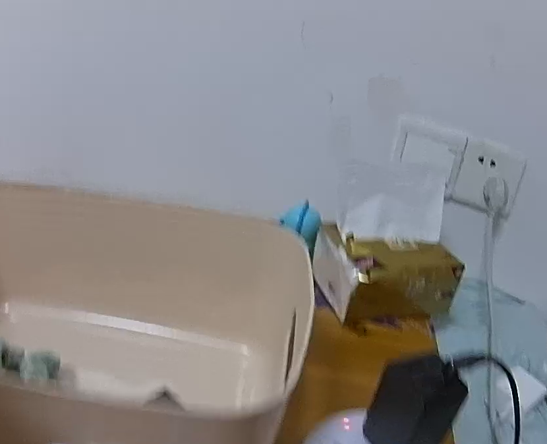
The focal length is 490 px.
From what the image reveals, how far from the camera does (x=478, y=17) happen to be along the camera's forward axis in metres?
0.528

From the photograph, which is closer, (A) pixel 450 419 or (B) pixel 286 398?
(B) pixel 286 398

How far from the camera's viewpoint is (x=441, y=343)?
1.706 ft

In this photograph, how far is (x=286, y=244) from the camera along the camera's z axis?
0.362 meters

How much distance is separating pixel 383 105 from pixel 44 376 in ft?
1.570

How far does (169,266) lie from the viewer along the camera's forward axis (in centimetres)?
38.9

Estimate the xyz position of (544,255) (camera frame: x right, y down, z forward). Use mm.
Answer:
(381, 28, 623)

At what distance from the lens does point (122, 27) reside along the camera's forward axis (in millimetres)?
590

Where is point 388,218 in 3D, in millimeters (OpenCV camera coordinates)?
(119, -7, 507)

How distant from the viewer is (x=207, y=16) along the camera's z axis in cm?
57.4

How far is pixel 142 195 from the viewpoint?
2.225 feet

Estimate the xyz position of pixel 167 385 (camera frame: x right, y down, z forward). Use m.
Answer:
(-0.081, 0.123, 0.354)

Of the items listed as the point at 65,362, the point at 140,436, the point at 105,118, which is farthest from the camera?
the point at 105,118

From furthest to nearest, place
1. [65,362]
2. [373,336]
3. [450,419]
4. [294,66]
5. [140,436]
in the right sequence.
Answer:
[294,66], [373,336], [65,362], [450,419], [140,436]

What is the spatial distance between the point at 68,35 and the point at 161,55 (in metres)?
0.137

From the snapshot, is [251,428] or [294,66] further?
[294,66]

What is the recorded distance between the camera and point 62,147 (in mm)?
664

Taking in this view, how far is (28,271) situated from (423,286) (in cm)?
37.6

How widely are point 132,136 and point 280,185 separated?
0.685 feet

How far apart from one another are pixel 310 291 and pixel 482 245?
0.431m

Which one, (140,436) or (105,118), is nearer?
(140,436)

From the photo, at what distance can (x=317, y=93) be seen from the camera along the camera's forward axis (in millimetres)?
597

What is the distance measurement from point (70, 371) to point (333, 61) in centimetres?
45.1
